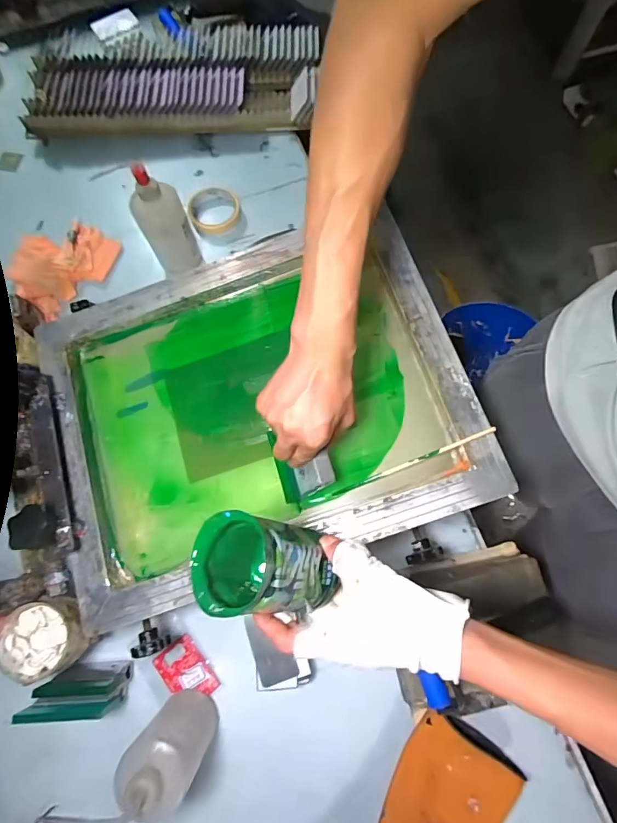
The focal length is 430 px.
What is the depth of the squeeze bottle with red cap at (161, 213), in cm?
65.4
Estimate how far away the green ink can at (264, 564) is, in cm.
35.2
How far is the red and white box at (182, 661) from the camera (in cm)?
56.7
